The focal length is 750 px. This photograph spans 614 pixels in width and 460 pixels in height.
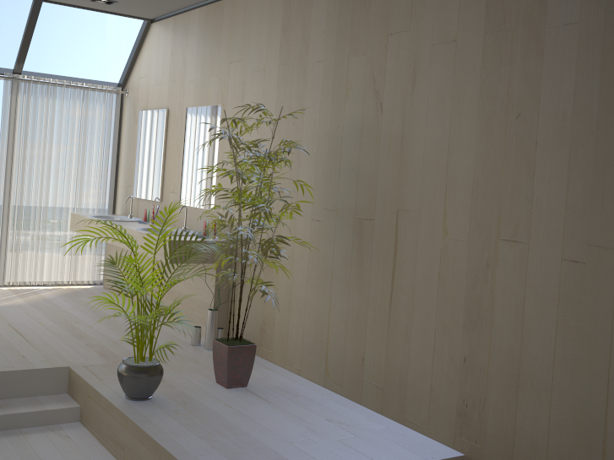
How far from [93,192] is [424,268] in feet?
15.0

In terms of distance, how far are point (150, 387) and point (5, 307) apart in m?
2.80

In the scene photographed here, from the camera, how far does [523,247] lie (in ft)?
11.7

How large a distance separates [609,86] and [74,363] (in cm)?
353

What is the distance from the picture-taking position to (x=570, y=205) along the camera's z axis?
3.35m

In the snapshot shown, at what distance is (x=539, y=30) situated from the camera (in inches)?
137

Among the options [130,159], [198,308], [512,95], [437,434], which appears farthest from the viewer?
[130,159]

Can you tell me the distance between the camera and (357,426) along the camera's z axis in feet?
13.5

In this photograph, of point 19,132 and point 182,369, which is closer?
point 182,369

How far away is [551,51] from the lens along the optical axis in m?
3.43

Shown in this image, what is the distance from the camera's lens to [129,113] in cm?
764

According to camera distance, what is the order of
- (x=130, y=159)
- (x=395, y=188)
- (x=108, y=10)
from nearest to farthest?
(x=395, y=188), (x=108, y=10), (x=130, y=159)

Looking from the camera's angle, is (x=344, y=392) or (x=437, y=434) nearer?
(x=437, y=434)

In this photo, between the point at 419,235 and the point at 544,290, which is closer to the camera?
the point at 544,290

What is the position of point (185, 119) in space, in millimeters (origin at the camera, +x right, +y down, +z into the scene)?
(-1079, -981, 6542)

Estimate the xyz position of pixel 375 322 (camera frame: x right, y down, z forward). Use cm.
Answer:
(39, 53, 440)

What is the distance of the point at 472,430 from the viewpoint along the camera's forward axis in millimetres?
3798

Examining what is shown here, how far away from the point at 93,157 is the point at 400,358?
15.1 feet

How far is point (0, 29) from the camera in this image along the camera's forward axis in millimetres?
16232

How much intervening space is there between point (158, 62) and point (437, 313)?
4261 mm

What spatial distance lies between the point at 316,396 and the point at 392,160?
149 centimetres

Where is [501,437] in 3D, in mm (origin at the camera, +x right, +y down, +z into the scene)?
(910, 973, 3654)

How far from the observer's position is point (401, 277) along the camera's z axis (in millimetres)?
4226
